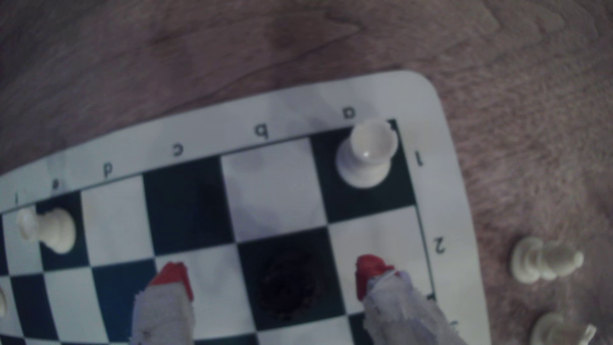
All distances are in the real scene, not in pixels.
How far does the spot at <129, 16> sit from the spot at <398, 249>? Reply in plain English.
The Euclidean distance from the spot at <398, 249> to the spot at <129, 16> measures 17.8 centimeters.
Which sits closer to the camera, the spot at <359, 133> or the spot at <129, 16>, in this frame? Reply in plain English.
Of the two, the spot at <359, 133> and the spot at <129, 16>, the one nearest the camera is the spot at <359, 133>.
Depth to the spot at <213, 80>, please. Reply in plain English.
Along the camera's viewing axis, the spot at <213, 80> is 16.4 centimeters out.
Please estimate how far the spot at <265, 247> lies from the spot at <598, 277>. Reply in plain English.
Between the spot at <265, 247> and the spot at <598, 277>, the distance is 17.3 centimeters.
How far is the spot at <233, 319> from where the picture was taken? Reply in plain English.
The spot at <233, 319> has a depth from the camera of 14.7 centimeters.
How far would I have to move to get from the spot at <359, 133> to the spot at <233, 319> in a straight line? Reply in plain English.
The estimated distance from the spot at <233, 319> to the spot at <359, 133> is 8.8 centimeters.
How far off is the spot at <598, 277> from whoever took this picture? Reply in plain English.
From the viewpoint of this photo, the spot at <598, 277> is 15.3 centimeters away.
